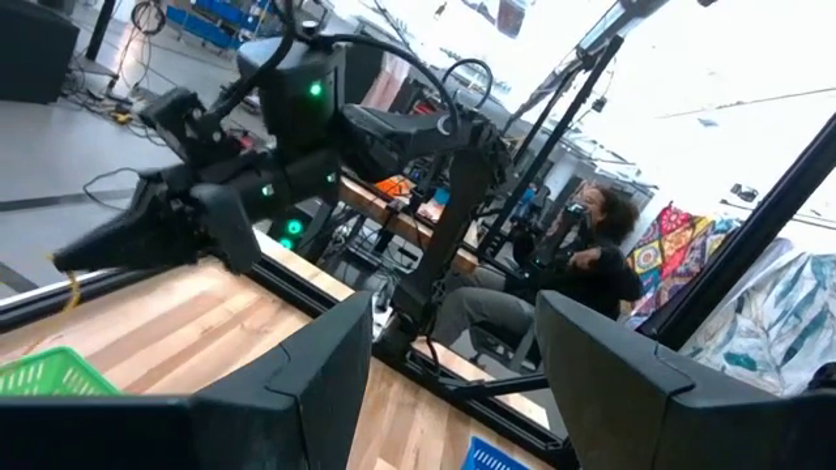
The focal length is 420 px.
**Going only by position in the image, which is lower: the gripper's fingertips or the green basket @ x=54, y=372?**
In the image, the green basket @ x=54, y=372 appears lower than the gripper's fingertips.

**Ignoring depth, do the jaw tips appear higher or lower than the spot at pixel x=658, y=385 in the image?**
The jaw tips are higher in the image.

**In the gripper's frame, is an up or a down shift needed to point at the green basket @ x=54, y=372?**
The gripper should go down.

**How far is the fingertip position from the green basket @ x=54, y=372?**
17.5 in from the fingertips.

